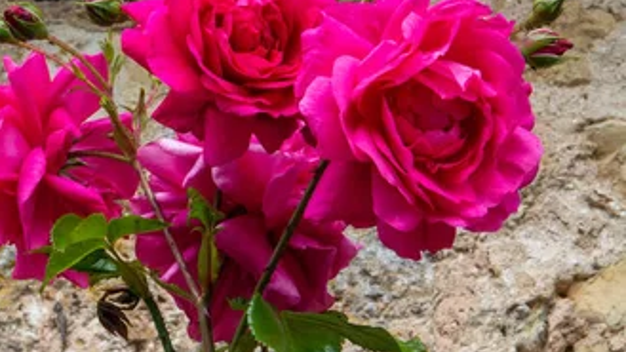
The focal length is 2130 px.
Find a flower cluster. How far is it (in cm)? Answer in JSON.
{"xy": [269, 126], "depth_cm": 78.2}
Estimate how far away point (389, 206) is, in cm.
74.2
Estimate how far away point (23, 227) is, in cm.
82.6
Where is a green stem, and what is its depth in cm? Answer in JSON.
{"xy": [282, 242], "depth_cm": 79.3}
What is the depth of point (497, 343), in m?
1.113
